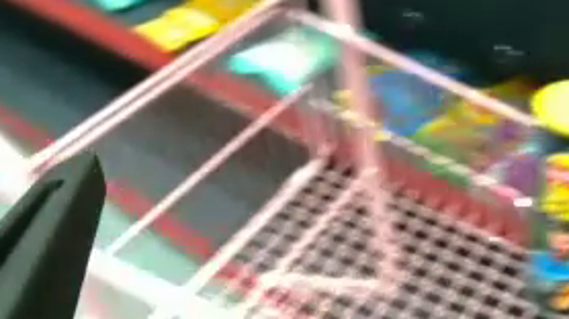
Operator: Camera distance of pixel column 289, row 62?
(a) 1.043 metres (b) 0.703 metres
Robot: a
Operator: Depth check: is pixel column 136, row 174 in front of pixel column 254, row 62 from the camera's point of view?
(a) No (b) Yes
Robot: a
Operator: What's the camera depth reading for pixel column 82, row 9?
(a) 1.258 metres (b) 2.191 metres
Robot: a
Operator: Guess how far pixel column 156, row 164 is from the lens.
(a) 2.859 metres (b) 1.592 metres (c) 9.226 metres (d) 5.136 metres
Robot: b
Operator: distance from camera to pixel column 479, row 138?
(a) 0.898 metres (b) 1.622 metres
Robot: a
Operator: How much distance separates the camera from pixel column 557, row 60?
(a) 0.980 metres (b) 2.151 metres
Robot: a
